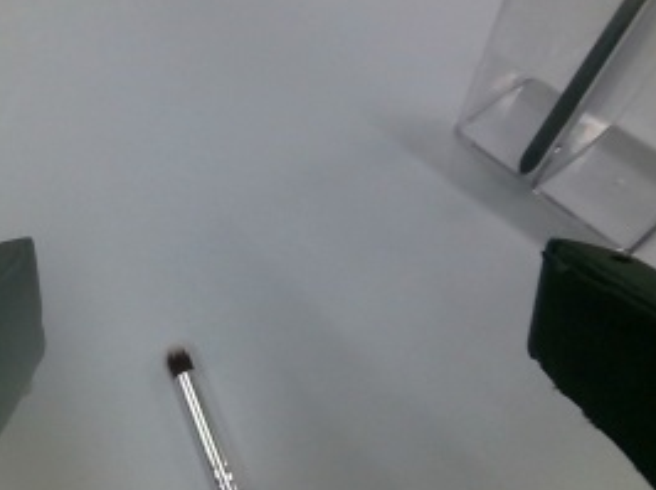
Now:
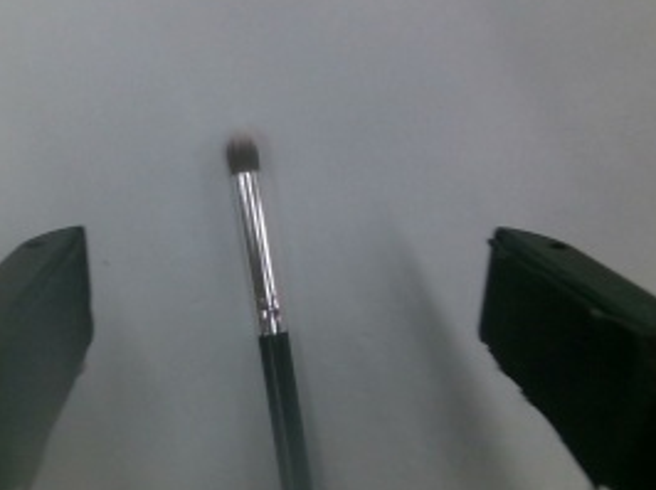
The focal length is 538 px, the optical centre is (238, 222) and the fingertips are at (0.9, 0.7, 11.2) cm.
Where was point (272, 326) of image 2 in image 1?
out of view
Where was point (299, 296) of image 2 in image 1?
[247, 461]
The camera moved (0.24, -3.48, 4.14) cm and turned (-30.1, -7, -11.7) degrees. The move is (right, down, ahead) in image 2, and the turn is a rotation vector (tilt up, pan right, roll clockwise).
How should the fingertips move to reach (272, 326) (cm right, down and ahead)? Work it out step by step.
In image 1: out of view, so can't triangulate
Estimated depth: about 13.5 cm
Right of the camera = (x - centre x) * depth / focal length = (272 - 238) * 13.5 / 538 = 0.9 cm
Down from the camera = (y - centre y) * depth / focal length = (326 - 222) * 13.5 / 538 = 2.6 cm
Offset = (right, down, depth) - fingertips = (0.9, 2.6, 13.5) - (0.9, 0.7, 11.2) = (0.0, 1.9, 2.3) cm
Between the fingers? no
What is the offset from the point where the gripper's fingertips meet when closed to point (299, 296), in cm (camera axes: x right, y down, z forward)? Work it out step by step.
In image 1: (247, 461)
Lens distortion: small
Corrected for the turn = (247, 461) rotated by (30.1, 7, 11.7) degrees = (294, 170)
Shift in y = 170 - 296 = -126 px
Pixels from centre = 170 - 222 = -52 px
Depth = (focal length * move down - pixels from centre * move ahead) / shift = (538 * (-3.48) - (-52) * 4.14) / (-126) = (-1872.24 - (-215.28)) / (-126) = -1656.96 / (-126) = 13.2 cm
Right of the camera = (x - centre x) * depth / focal length = (299 - 238) * 13.2 / 538 = 1.5 cm
Down from the camera = (y - centre y) * depth / focal length = (296 - 222) * 13.2 / 538 = 1.8 cm
Offset = (right, down, depth) - fingertips = (1.5, 1.8, 13.2) - (0.9, 0.7, 11.2) = (0.6, 1.1, 2.0) cm
Between the fingers? no
